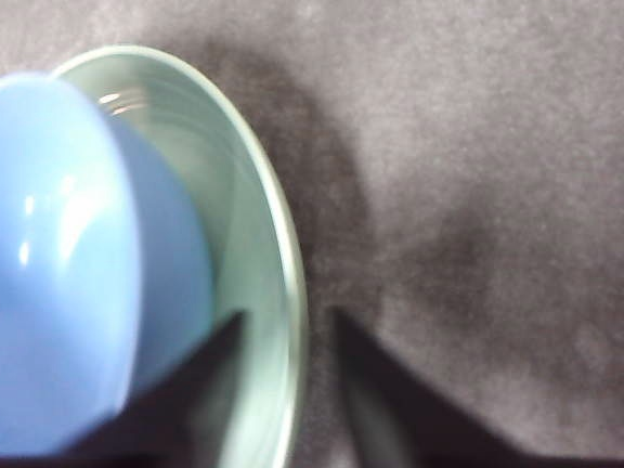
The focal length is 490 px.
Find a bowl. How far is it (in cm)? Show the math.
Location: (143, 86)
Edge pixels: (131, 46), (295, 432)
Span in the image = sqrt((295 - 131)^2 + (432 - 46)^2) = 419 px
True span ≈ 14.4 cm
Depth = focal length * true span / span in the image = 490 * 14.4 / 419 = 16.8 cm
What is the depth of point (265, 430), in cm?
14.7
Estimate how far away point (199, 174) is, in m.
0.178
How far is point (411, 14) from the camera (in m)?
0.145
